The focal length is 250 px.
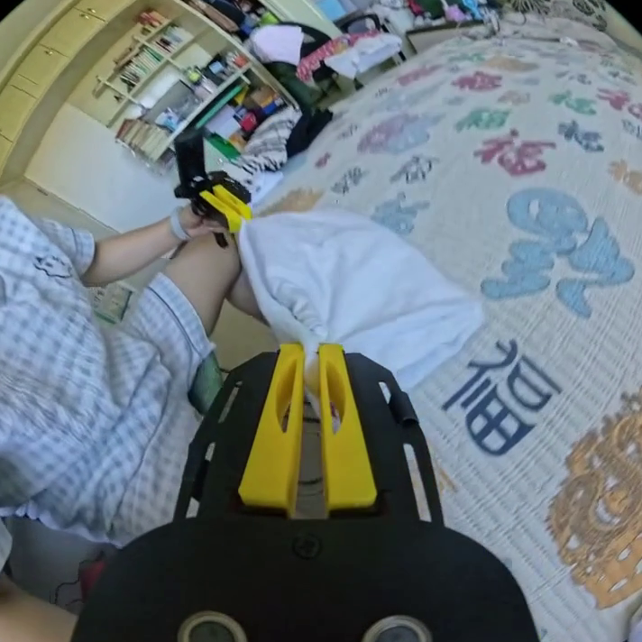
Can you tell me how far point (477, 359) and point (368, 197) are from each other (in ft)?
0.93

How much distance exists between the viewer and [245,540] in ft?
0.13

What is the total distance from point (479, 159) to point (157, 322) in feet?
1.83

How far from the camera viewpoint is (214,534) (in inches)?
1.54

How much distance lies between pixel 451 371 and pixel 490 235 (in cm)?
14.6

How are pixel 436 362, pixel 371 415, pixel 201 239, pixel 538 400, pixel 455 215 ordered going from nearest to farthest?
pixel 371 415, pixel 538 400, pixel 436 362, pixel 455 215, pixel 201 239

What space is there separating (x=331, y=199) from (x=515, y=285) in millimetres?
325

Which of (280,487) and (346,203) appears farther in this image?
(346,203)

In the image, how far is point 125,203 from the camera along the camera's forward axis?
6.100 feet

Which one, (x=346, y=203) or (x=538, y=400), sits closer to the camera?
(x=538, y=400)

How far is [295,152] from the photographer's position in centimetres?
62.0

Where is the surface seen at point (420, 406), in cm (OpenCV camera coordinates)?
(8.4, 6.9, 19.5)

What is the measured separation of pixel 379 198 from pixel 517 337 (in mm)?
264

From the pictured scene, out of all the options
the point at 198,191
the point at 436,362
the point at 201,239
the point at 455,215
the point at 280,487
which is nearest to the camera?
the point at 280,487

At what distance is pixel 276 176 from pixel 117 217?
2354 millimetres

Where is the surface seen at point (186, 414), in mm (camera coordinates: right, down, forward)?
(-200, 134, 326)

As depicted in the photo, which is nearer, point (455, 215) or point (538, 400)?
point (538, 400)

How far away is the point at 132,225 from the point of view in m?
2.03

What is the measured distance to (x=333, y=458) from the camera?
65 mm

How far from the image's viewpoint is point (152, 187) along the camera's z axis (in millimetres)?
1901

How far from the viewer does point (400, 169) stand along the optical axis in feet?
1.14

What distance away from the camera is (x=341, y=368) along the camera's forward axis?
0.334 ft

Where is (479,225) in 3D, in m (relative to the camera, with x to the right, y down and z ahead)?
(0.167, -0.105, 0.233)
